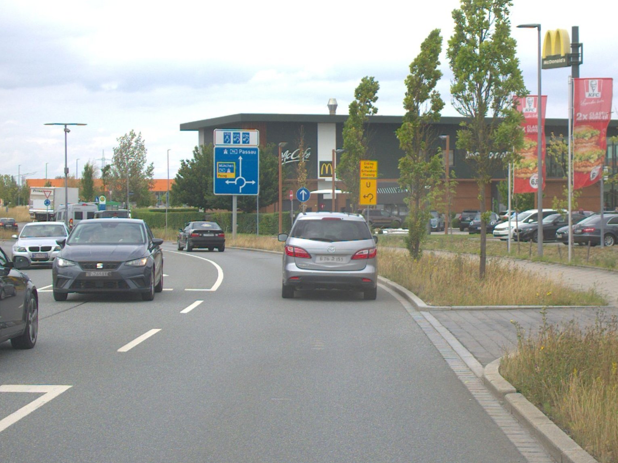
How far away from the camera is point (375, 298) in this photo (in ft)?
79.3

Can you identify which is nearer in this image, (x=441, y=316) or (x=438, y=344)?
(x=438, y=344)

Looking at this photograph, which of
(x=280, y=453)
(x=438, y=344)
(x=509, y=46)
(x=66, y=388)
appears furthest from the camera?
(x=509, y=46)

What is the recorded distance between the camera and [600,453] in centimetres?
844

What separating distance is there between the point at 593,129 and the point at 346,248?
27.2 meters

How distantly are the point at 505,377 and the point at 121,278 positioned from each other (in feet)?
39.2

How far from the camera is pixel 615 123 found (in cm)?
4932

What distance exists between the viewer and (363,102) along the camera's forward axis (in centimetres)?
4832

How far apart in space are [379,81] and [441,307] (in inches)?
1073

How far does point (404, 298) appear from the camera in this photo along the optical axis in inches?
1027

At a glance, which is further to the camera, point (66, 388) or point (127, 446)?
point (66, 388)

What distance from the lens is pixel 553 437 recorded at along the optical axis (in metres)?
9.25

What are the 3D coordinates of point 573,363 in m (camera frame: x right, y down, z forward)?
(2.07, 1.03, 10.86)

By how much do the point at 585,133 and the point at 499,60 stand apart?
2381 cm

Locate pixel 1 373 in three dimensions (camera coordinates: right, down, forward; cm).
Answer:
(-294, 135, 1318)

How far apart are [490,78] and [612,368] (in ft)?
53.0

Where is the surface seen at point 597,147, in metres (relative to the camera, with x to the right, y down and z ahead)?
(10.30, -3.00, 49.45)

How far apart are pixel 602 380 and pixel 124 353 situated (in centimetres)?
555

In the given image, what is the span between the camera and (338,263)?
24.3m

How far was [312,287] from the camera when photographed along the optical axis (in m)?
24.4

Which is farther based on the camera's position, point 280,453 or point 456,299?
point 456,299

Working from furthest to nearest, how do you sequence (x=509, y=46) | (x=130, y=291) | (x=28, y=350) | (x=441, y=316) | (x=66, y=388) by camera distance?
(x=509, y=46) → (x=130, y=291) → (x=441, y=316) → (x=28, y=350) → (x=66, y=388)

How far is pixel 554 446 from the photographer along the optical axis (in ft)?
29.8
